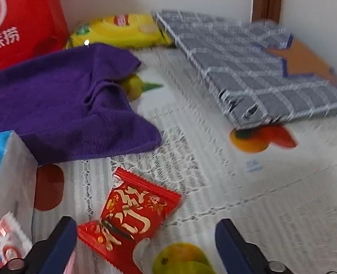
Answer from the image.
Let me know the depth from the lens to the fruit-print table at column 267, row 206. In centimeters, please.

Somewhere near 16.4 centimeters.

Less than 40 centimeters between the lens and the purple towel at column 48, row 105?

Yes.

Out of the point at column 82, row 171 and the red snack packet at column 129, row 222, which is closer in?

It's the red snack packet at column 129, row 222.

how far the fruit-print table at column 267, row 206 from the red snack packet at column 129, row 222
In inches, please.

roughly 4.4 inches

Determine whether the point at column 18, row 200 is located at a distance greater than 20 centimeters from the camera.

No.

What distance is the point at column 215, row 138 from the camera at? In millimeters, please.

Roughly 215 millimeters.

